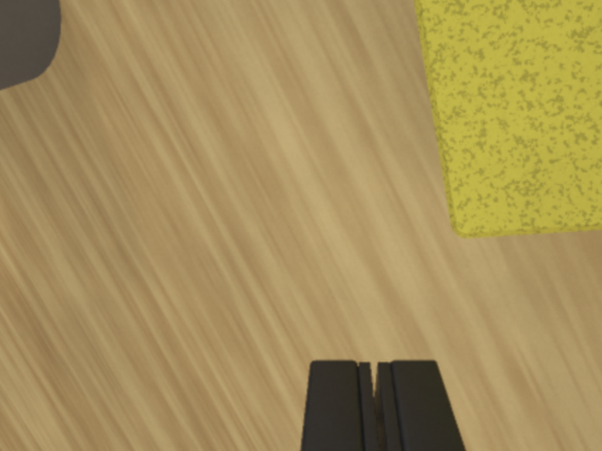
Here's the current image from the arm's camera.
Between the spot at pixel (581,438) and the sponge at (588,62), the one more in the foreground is the sponge at (588,62).
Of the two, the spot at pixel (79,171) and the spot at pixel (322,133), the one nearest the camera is the spot at pixel (322,133).
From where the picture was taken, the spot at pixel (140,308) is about 0.253m away.
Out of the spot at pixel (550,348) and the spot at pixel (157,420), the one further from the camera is the spot at pixel (157,420).
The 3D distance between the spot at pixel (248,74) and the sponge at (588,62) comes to 0.107m.
